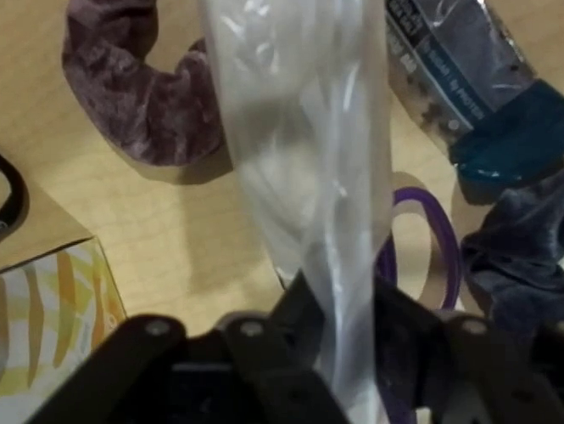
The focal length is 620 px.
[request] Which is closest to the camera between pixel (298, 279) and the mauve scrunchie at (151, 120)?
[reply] pixel (298, 279)
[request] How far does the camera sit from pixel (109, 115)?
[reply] approximately 24.9 cm
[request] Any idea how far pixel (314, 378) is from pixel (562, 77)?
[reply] approximately 19.2 cm
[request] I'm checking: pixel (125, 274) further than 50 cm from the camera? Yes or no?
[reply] no
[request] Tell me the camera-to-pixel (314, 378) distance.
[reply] approximately 10.3 cm
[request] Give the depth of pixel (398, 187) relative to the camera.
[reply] approximately 26.1 cm
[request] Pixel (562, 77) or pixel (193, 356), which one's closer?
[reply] pixel (193, 356)
